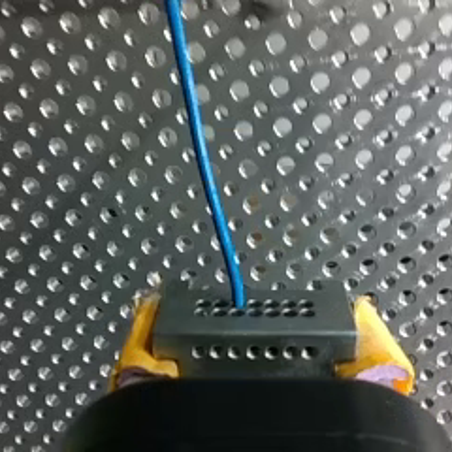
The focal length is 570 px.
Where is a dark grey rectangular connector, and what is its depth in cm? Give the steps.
Position in the image: (279, 338)
Opposite edges: (155, 330), (355, 330)
Apparent size = 355 − 155 = 200 px
Physical size ≈ 4.0 cm
Depth = focal length × physical size ÷ apparent size = 570 × 4.0 ÷ 200 = 11.4 cm
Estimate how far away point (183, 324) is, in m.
0.116
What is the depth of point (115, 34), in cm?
28.0
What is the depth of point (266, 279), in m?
0.318
